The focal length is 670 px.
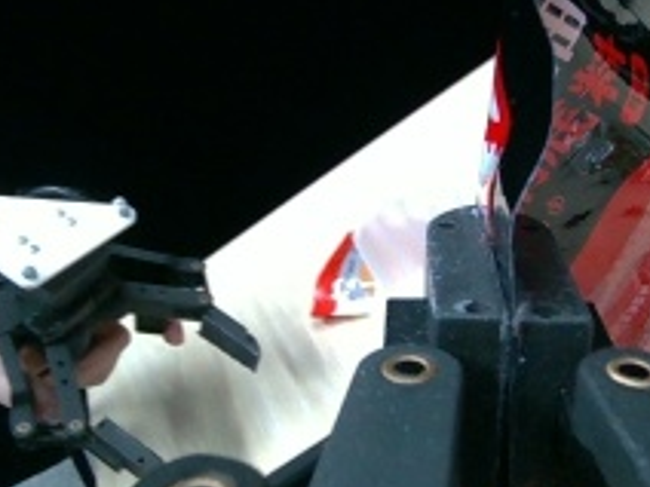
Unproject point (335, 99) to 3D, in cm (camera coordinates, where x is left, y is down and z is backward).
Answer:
(-2.2, -25.9, -119.5)

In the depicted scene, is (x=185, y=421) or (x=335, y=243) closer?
(x=185, y=421)

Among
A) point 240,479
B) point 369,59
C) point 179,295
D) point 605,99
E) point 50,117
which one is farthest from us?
point 369,59

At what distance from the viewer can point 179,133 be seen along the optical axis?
1.137 m

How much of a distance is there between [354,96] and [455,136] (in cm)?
67.3

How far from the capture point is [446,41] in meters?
1.218

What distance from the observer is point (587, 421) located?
66mm

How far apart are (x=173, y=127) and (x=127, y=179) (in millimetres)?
114

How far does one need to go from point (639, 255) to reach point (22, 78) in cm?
106.9

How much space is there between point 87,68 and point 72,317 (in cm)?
77.7

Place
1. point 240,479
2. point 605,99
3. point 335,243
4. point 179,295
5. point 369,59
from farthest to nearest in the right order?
point 369,59, point 335,243, point 179,295, point 605,99, point 240,479

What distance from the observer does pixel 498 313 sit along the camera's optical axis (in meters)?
0.076

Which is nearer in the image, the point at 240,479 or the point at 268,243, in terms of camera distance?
the point at 240,479

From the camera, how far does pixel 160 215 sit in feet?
3.888

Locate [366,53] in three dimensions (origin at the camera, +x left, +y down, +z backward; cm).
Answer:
(-7.6, -34.0, -117.8)

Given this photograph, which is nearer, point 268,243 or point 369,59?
point 268,243

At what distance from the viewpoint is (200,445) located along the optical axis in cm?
42.4

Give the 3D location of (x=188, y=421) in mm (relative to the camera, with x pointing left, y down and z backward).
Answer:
(85, 114, -450)

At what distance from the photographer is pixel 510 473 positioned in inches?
3.09

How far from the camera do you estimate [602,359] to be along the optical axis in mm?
69

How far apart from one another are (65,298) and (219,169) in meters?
0.828

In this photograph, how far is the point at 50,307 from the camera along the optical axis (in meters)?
0.366

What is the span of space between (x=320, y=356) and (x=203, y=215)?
32.12 inches
